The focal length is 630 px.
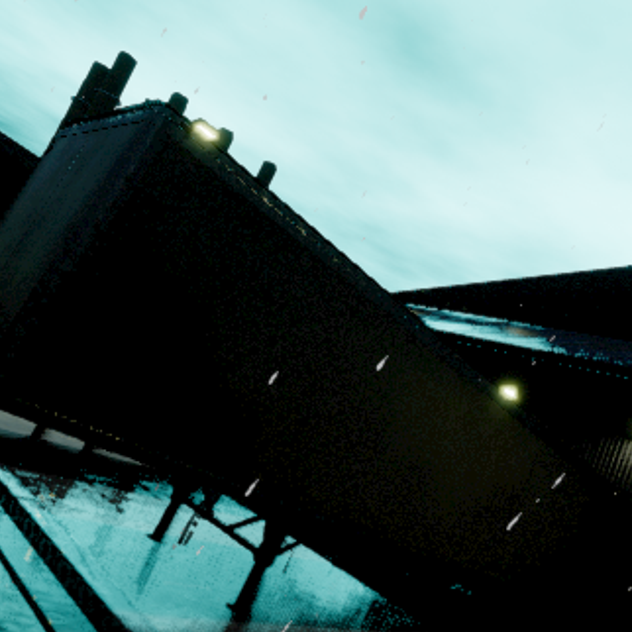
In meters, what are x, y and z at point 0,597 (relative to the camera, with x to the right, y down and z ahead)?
(-2.85, 2.65, 6.27)

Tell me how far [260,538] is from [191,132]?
7.70 m

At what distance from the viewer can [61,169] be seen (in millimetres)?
6972

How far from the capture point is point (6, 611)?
6.03 m

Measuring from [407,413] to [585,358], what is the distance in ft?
19.4

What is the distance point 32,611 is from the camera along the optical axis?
6.19m

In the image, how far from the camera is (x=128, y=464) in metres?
14.0

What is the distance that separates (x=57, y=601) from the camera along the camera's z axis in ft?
21.0

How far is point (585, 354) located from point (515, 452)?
4.35 m

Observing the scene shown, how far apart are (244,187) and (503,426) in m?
5.52

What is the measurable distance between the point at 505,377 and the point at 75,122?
16081 mm

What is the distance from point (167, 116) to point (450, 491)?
19.9 feet

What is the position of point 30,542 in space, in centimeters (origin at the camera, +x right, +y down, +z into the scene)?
(-319, 266, 777)

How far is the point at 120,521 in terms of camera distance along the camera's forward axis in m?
9.29

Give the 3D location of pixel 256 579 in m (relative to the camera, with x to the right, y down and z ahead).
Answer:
(-0.64, 3.04, 7.20)

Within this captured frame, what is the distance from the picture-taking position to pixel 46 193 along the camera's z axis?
692cm

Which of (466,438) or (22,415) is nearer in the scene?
(22,415)

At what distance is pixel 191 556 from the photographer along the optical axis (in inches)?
344

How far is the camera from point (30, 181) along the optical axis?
762 cm
